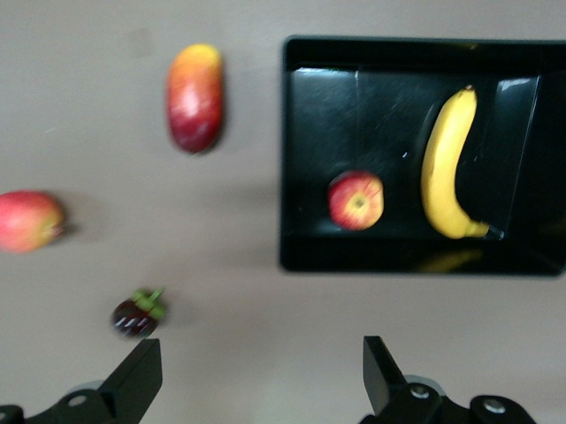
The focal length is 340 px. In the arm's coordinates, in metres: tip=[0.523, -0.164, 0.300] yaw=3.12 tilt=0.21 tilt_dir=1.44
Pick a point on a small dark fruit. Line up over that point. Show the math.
Small dark fruit: at (137, 314)
Where the gripper would land: (280, 210)
Offset right in the image ≈ -0.195 m
Offset up in the image ≈ -0.147 m
Image right, in the arm's axes = (cos(yaw), sin(yaw)) = (cos(3.12), sin(3.12)) = (-1.000, 0.022)
Image up, in the arm's axes = (-sin(yaw), cos(yaw)) = (-0.022, -1.000)
Move = offset right * image right + offset up * image up = -0.195 * (-1.000, 0.022) + (-0.147) * (-0.022, -1.000) = (0.198, 0.143) m
Goal = tip + move = (0.523, -0.164) + (0.198, 0.143) = (0.721, -0.021) m
Length of the move = sqrt(0.198^2 + 0.143^2) = 0.244 m
Lined up to begin with (within 0.02 m)? 0.244 >= 0.02, so no
